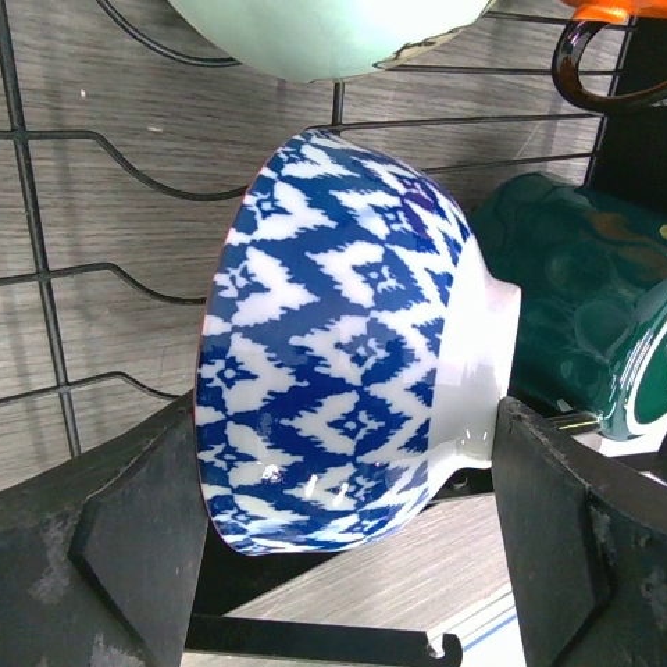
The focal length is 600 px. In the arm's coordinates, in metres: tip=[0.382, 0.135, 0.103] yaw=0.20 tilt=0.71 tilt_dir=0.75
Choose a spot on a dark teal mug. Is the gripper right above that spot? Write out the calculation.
Dark teal mug: pixel (621, 277)
Spot straight below the gripper: (206, 276)
Offset right in the picture: about 0.110 m
Offset up in the picture: about 0.005 m
Picture right, in the arm's axes = (cos(yaw), sin(yaw)) = (cos(0.20), sin(0.20)) = (0.980, 0.199)
Picture up, in the arm's axes = (-sin(yaw), cos(yaw)) = (-0.199, 0.980)
Move = offset right * picture right + offset up * picture up = 0.110 * (0.980, 0.199) + 0.005 * (-0.199, 0.980) = (0.107, 0.027) m
Goal = tip + move = (0.382, 0.135) + (0.107, 0.027) = (0.489, 0.162) m
Length of the move = sqrt(0.107^2 + 0.027^2) = 0.110 m
Lined up (within 0.02 m)? 0.110 >= 0.02, so no
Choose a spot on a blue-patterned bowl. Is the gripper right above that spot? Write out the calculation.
Blue-patterned bowl: pixel (360, 323)
Spot straight below the gripper: (206, 276)
Offset right in the picture: about -0.013 m (measured parallel to the ground, though from here the point appears right of the landing spot)
Offset up in the picture: about 0.037 m (measured parallel to the ground, though from here the point appears below the landing spot)
Picture right, in the arm's axes = (cos(yaw), sin(yaw)) = (cos(0.20), sin(0.20)) = (0.980, 0.199)
Picture up, in the arm's axes = (-sin(yaw), cos(yaw)) = (-0.199, 0.980)
Move = offset right * picture right + offset up * picture up = -0.013 * (0.980, 0.199) + 0.037 * (-0.199, 0.980) = (-0.020, 0.034) m
Goal = tip + move = (0.382, 0.135) + (-0.020, 0.034) = (0.362, 0.169) m
Length of the move = sqrt((-0.020)^2 + 0.034^2) = 0.039 m
Lined up (within 0.02 m)? 0.039 >= 0.02, so no
